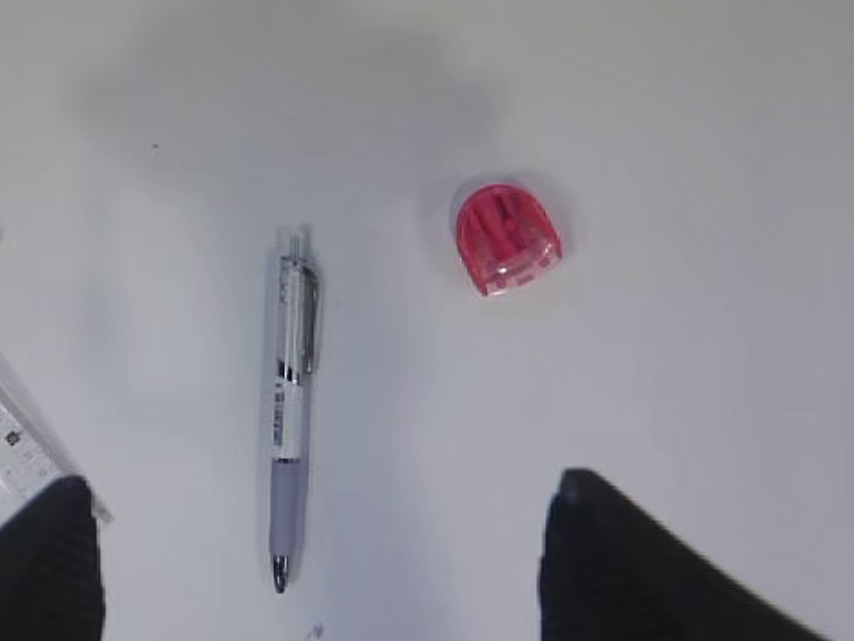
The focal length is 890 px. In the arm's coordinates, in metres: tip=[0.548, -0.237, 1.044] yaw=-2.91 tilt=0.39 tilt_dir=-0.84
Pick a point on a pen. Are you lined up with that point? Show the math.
Pen: pixel (296, 276)
Spot straight below the gripper: (420, 318)
Offset right in the picture: about -0.050 m
Offset up in the picture: about 0.017 m
Picture right, in the arm's axes = (cos(yaw), sin(yaw)) = (cos(-2.91), sin(-2.91)) = (-0.973, -0.230)
Picture up, in the arm's axes = (-sin(yaw), cos(yaw)) = (0.230, -0.973)
Move = offset right * picture right + offset up * picture up = -0.050 * (-0.973, -0.230) + 0.017 * (0.230, -0.973) = (0.053, -0.005) m
Goal = tip + move = (0.548, -0.237) + (0.053, -0.005) = (0.601, -0.242) m
Length of the move = sqrt(0.053^2 + (-0.005)^2) = 0.053 m
Lined up (within 0.02 m)? 0.053 >= 0.02, so no
